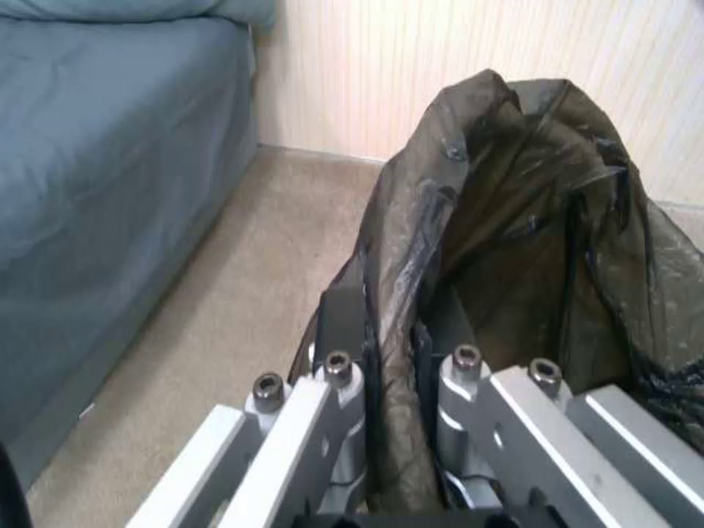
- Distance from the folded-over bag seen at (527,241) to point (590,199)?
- 3.0 cm
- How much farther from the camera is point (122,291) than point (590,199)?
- 37.0 cm
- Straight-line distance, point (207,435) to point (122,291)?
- 55.0 cm
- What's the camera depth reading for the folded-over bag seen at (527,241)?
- 17.6 cm
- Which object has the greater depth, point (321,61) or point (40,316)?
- Point (321,61)
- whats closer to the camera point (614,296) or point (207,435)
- Point (207,435)
